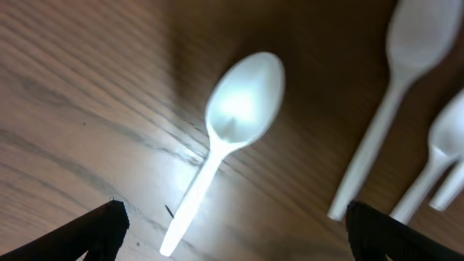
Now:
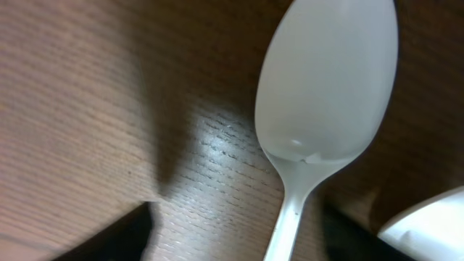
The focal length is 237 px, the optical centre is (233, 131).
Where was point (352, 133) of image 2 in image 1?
[423, 53]
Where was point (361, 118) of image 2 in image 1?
[430, 44]
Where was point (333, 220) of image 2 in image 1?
on the gripper
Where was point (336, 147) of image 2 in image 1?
[414, 62]
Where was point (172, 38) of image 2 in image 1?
out of view
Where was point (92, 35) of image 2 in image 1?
out of view
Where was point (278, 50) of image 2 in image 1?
out of view
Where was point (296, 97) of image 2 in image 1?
[400, 26]
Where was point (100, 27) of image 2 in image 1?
out of view
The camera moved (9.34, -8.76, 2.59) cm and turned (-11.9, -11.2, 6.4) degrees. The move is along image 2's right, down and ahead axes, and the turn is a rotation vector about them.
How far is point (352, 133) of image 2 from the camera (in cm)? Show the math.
Same point in image 1: (423, 53)
Lens distortion: small
Without the rotation = (423, 53) rotated by (11.9, 11.2, -6.4) degrees = (531, -66)
Parallax in y = -66 − 133 = -199 px
Pixels from centre = -66 − 131 = -197 px
Depth = (focal length × move down − pixels from centre × move ahead) / parallax = (237 × (-8.76) − (-197) × 2.59) / (-199) = (-2076.12 − (-510.23)) / (-199) = -1565.89 / (-199) = 7.9 cm
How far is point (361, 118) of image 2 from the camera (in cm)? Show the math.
Same point in image 1: (430, 44)
Lens distortion: small
Without the rotation = (430, 44) rotated by (11.9, 11.2, -6.4) degrees = (544, -82)
Parallax in y = -82 − 118 = -200 px
Pixels from centre = -82 − 131 = -213 px
Depth = (focal length × move down − pixels from centre × move ahead) / parallax = (237 × (-8.76) − (-213) × 2.59) / (-200) = (-2076.12 − (-551.67)) / (-200) = -1524.45 / (-200) = 7.6 cm
